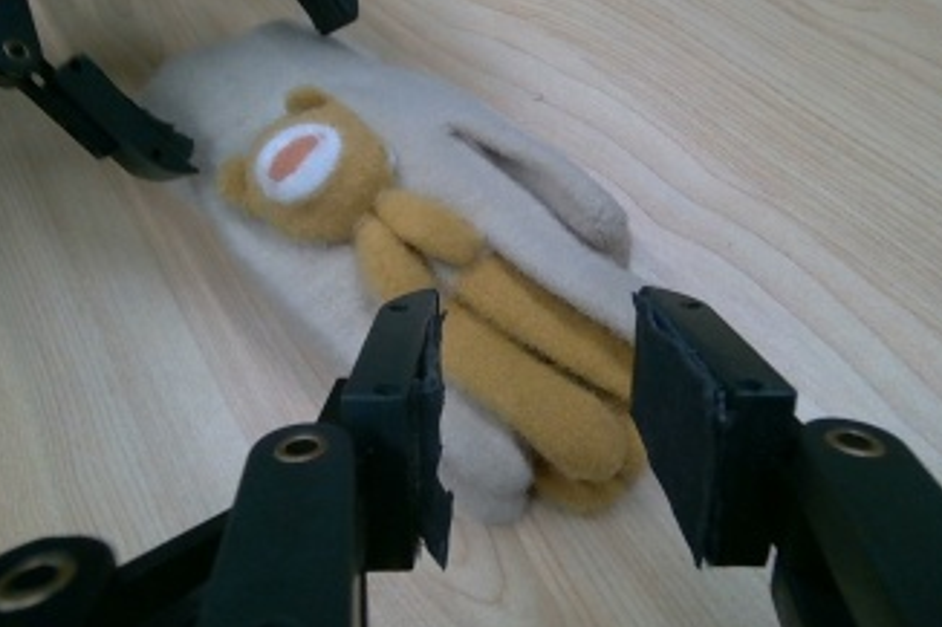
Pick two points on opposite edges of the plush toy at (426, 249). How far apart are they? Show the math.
Physical span ≈ 8.4 cm
Edges: (322, 344), (541, 147)
Span in pixels = √((541 - 322)² + (344 - 147)²) = 295 px
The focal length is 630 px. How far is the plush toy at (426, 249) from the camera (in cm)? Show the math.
Depth = focal length · physical span / span in pixels = 630 · 8.4 / 295 = 17.9 cm
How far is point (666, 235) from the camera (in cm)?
20.3
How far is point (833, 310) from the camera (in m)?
0.184
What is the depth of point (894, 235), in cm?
19.3
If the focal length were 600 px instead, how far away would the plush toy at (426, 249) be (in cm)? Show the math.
Depth = focal length · physical span / span in pixels = 600 · 8.4 / 295 = 17.1 cm
